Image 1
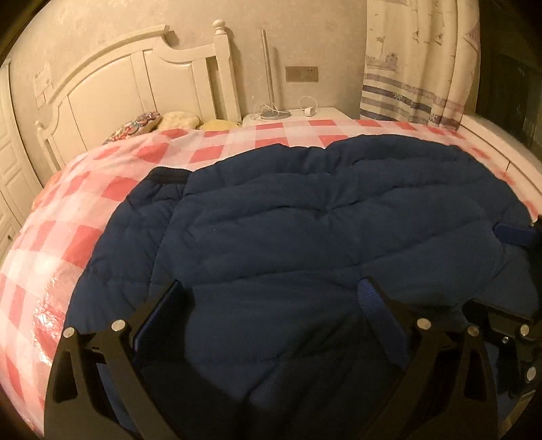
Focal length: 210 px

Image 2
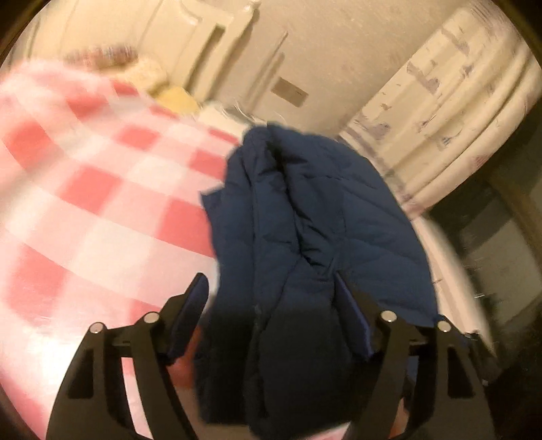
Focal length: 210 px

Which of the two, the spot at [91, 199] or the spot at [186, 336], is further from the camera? The spot at [91, 199].
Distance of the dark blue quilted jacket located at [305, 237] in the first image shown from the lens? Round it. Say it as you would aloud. Twelve centimetres.
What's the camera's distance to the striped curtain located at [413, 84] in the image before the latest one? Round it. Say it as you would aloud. Fifty-four centimetres.
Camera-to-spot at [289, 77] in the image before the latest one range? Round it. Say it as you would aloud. Ninety-one centimetres.
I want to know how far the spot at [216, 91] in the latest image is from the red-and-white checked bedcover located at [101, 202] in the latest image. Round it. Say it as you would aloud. Ninety-four centimetres.
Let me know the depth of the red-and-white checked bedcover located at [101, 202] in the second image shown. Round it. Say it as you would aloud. Sixteen centimetres.
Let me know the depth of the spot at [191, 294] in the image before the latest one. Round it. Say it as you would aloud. Eleven centimetres.
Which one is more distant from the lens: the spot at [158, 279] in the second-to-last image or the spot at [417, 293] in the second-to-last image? The spot at [158, 279] in the second-to-last image.
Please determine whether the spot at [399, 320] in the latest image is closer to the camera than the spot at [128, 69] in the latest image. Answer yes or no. Yes.
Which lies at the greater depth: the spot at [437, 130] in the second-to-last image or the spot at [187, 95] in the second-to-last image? The spot at [187, 95] in the second-to-last image.
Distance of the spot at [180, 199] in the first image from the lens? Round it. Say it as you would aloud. Nineteen centimetres.
